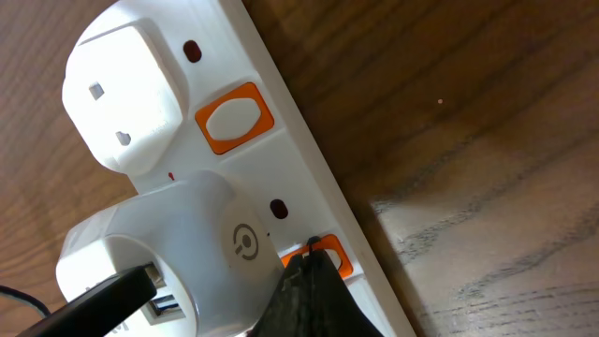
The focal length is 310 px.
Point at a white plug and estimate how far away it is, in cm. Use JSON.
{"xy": [119, 97], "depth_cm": 9.8}
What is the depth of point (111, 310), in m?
0.063
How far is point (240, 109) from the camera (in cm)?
9.4
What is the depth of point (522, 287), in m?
0.100
